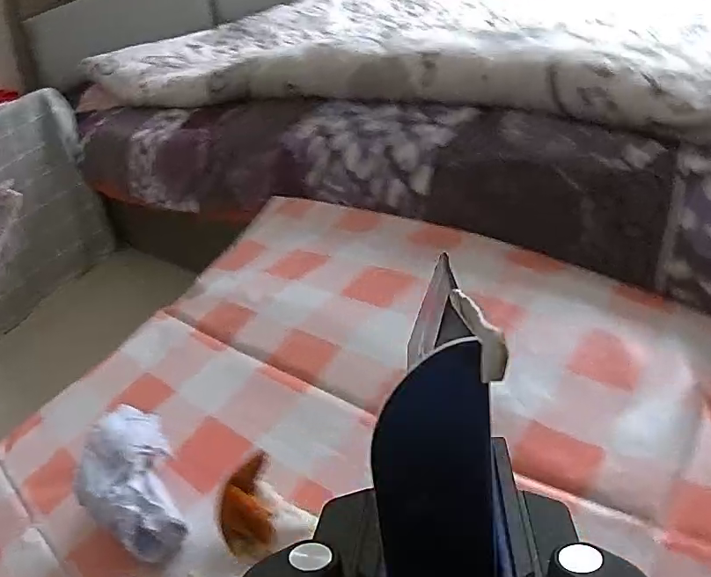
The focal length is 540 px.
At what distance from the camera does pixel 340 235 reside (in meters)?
0.622

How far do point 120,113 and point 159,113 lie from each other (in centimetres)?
23.4

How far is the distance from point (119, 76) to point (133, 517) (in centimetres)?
138.5

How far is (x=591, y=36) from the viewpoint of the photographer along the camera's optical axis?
64.0 cm

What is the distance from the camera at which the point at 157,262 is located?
1.319 metres

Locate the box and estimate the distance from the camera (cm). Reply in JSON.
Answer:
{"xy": [440, 522], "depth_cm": 7.4}

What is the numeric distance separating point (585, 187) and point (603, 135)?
2.83 inches

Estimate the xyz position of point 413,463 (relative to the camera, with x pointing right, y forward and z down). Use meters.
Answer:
(0.008, 0.075, 0.025)

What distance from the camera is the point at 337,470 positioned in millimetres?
353

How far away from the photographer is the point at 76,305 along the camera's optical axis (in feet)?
4.113

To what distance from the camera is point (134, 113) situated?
1.220m

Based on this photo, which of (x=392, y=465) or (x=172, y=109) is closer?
(x=392, y=465)

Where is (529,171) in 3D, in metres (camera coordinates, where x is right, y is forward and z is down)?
(0.171, 0.516, -0.119)

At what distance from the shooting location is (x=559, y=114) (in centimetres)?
55.4

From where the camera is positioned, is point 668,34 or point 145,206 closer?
point 668,34

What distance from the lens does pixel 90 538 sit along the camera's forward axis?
13.50 inches

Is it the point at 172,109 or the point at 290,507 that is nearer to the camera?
the point at 290,507

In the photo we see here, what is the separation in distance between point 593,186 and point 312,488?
0.367 metres
